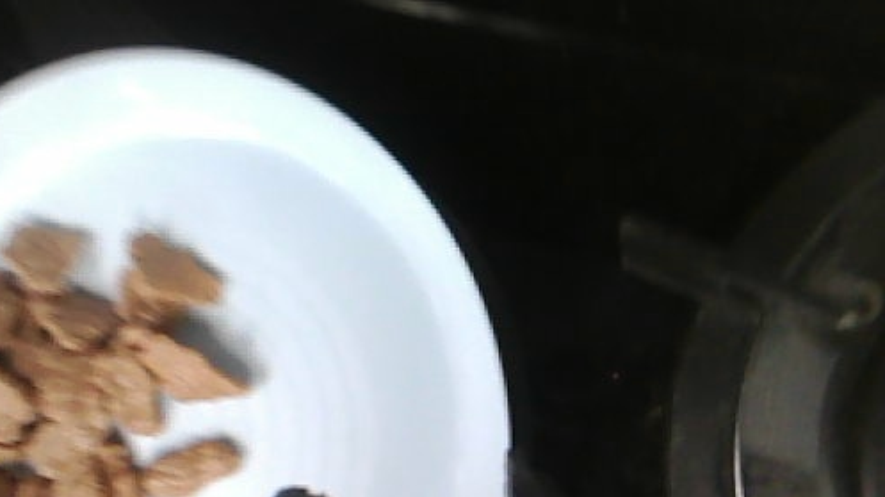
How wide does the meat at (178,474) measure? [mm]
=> 11 millimeters.
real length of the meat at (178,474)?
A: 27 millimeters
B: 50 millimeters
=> A
